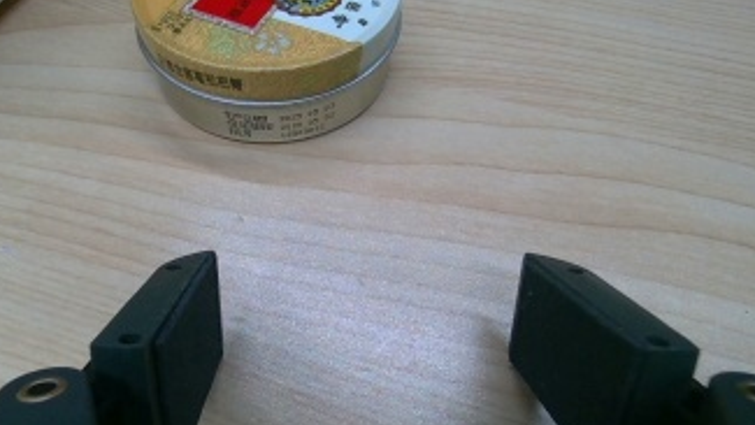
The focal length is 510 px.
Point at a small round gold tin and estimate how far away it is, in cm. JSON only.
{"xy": [268, 59], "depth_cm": 11.7}
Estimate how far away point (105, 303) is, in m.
0.112
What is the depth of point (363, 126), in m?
0.139
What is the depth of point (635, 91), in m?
0.146
